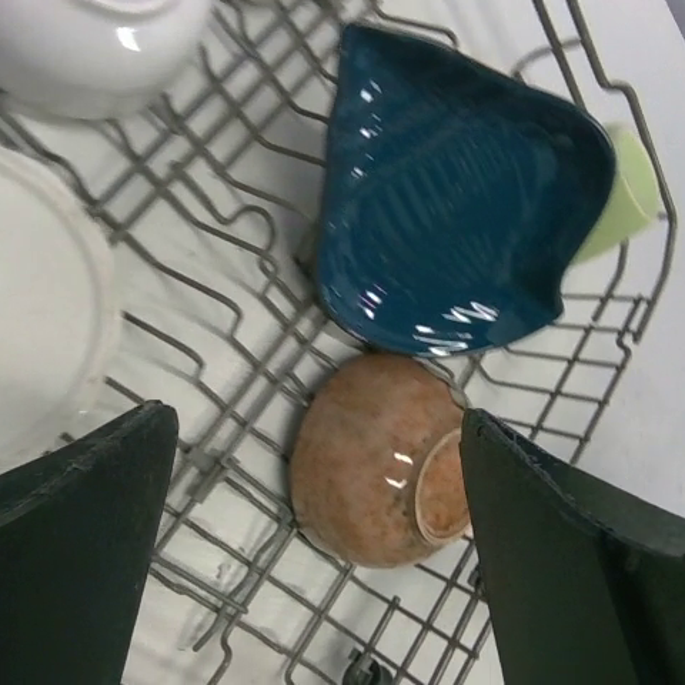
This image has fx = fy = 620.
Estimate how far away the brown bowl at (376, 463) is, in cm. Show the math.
Actual span ≈ 11.7 cm
Edge pixels: (369, 354), (384, 566)
Apparent span = √((384 − 369)² + (566 − 354)²) = 213 px
Distance from the camera = focal length × actual span ÷ apparent span = 620 × 11.7 ÷ 213 = 34.1 cm
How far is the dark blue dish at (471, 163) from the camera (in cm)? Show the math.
Actual span ≈ 15.8 cm
Edge pixels: (420, 356), (486, 68)
Apparent span = √((486 − 420)² + (356 − 68)²) = 295 px
Distance from the camera = focal length × actual span ÷ apparent span = 620 × 15.8 ÷ 295 = 33.2 cm
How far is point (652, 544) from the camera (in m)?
0.069
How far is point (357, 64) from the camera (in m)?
0.250
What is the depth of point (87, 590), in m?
0.101
